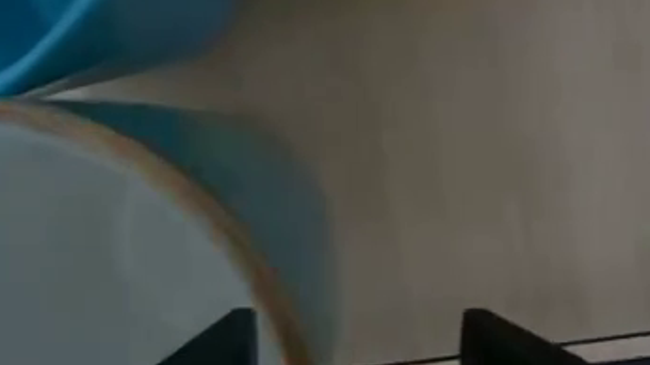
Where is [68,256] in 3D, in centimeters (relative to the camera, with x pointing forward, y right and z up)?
(11.0, -4.7, -1.4)

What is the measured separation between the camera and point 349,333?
19.6 centimetres

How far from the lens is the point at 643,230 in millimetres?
183

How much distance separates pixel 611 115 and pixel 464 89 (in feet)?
0.141

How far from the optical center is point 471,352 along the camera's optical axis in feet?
0.324

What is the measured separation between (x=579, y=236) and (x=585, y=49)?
54mm

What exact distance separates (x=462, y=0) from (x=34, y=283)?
134mm

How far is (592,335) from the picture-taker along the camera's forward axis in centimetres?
18.9

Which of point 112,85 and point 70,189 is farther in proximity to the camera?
point 112,85

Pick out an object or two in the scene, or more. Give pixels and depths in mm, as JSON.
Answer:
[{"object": "teal mug", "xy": [12, 324], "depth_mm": 114}]

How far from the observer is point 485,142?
0.183 meters

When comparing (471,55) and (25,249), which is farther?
(471,55)

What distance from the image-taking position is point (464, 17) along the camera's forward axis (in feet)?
0.584

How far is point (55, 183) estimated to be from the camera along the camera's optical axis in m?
0.102

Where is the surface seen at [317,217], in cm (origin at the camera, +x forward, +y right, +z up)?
(19.1, -0.2, -1.1)

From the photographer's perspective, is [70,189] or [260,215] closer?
[70,189]

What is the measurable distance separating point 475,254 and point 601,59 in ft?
0.218

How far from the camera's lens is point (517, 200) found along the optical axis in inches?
7.26
